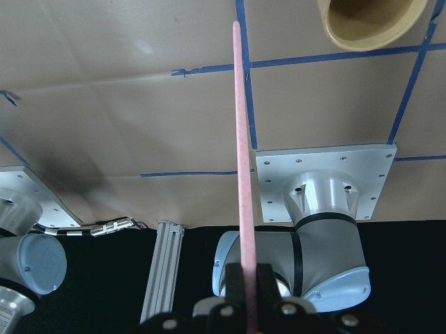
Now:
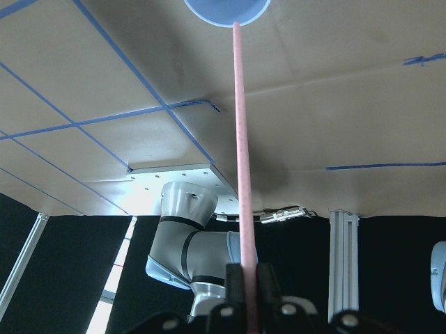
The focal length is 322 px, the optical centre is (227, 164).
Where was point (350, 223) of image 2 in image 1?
[174, 233]
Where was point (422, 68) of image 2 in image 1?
[186, 79]
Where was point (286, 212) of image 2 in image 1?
[115, 223]
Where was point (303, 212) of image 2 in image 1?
[131, 223]
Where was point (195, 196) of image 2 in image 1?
[10, 203]
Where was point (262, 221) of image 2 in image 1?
[92, 234]
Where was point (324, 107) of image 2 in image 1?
[119, 110]
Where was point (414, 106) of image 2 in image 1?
[193, 115]
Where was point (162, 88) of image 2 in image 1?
out of view
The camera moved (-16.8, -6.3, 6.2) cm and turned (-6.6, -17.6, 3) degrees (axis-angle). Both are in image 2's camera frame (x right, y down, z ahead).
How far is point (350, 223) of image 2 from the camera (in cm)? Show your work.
In image 1: (174, 233)
Lens distortion: small
With the camera's turn undone = (174, 233) rotated by (6.6, 17.6, -3) degrees = (276, 195)
Parallax in x = 276 − 350 = -74 px
Pixels from centre = 276 − 227 = 49 px
Depth = (focal length × move right − pixels from centre × move ahead) / parallax = (322 × (-16.8) − 49 × 6.2) / (-74) = (-5409.6 − 303.8) / (-74) = -5713.4 / (-74) = 77.2 cm
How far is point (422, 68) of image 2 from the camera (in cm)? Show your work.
In image 1: (186, 79)
Lens distortion: small
With the camera's turn undone = (186, 79) rotated by (6.6, 17.6, -3) degrees = (281, 37)
Parallax in x = 281 − 422 = -141 px
Pixels from centre = 281 − 227 = 54 px
Depth = (focal length × move right − pixels from centre × move ahead) / parallax = (322 × (-16.8) − 54 × 6.2) / (-141) = (-5409.6 − 334.8) / (-141) = -5744.4 / (-141) = 40.7 cm
